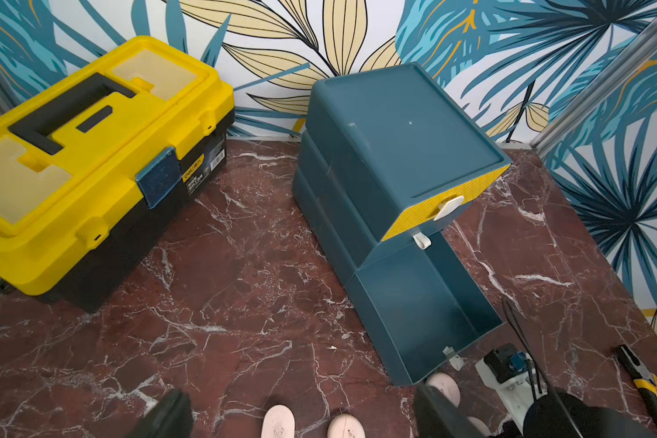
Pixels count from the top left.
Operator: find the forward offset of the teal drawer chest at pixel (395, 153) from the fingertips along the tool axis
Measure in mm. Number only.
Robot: 284
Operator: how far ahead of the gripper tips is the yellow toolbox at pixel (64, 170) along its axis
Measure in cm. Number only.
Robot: 24.3
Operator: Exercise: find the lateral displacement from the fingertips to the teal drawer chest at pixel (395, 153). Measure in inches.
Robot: 4.3 to the right
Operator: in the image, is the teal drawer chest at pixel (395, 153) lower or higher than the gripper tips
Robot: higher
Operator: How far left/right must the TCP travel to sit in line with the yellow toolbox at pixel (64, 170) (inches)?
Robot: 9.9 to the left
